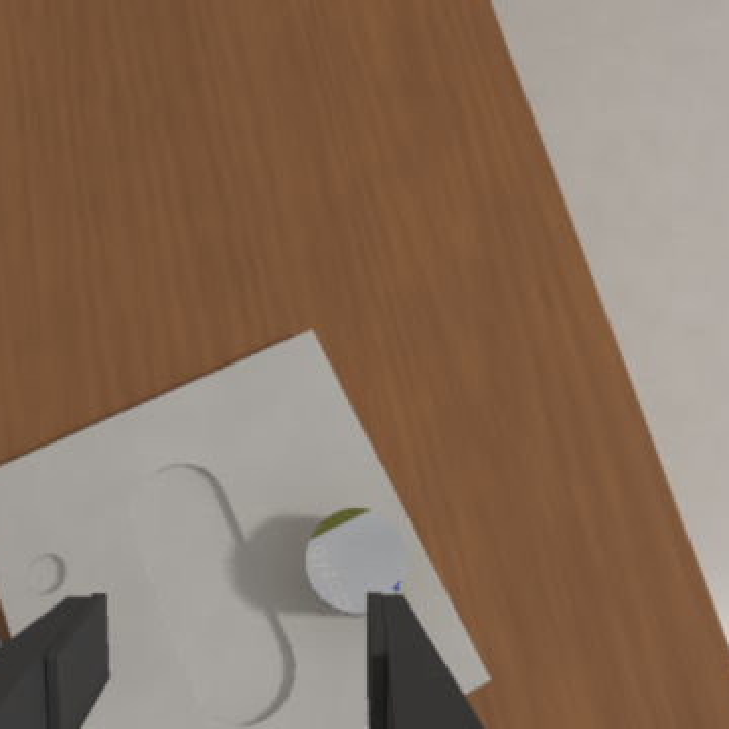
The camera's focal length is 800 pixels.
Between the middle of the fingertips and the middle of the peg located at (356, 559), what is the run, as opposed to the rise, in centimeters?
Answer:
4 cm
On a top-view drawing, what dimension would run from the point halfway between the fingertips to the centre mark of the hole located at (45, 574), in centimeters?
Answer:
12 cm
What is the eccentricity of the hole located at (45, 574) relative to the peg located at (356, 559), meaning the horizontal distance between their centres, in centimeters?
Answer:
14 cm
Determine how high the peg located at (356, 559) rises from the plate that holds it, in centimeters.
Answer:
3 cm
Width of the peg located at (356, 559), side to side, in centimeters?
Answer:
4 cm
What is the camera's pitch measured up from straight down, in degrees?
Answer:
21°
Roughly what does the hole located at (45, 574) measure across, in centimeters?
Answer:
2 cm
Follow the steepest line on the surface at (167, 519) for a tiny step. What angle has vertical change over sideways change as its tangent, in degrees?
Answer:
0°
